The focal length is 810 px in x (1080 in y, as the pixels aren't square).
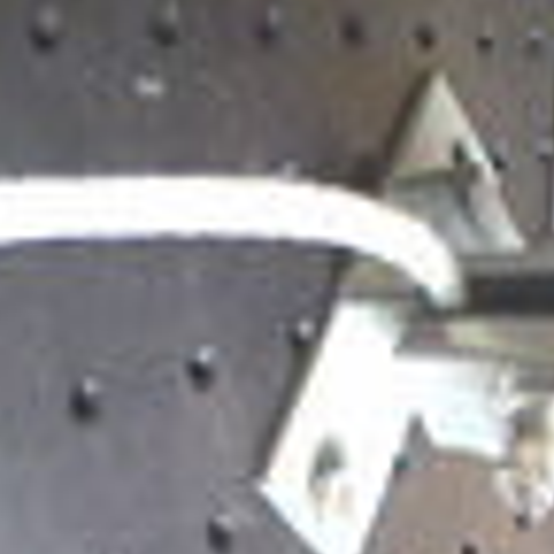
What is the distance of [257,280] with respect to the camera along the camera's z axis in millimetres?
153

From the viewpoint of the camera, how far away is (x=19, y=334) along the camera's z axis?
4.86 inches

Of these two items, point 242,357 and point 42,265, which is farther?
point 242,357

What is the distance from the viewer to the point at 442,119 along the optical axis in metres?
0.184

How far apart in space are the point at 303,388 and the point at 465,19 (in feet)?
0.289

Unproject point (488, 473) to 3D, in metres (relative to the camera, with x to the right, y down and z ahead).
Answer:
(0.053, 0.036, 0.195)

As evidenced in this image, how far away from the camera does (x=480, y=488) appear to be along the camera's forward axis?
19.3 centimetres

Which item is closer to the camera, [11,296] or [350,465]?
[11,296]

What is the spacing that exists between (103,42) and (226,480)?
0.063 m

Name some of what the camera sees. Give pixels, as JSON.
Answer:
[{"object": "fixture", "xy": [396, 373]}]

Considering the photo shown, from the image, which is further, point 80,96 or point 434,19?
point 434,19

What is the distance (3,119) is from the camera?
123 millimetres

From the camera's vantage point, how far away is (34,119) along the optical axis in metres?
0.127

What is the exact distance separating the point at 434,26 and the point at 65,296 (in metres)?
0.106

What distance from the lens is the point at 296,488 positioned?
153 millimetres

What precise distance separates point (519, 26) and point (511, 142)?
0.026 metres

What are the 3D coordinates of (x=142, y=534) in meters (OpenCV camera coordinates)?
(-0.023, 0.033, 0.135)

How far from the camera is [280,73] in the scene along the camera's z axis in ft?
0.521
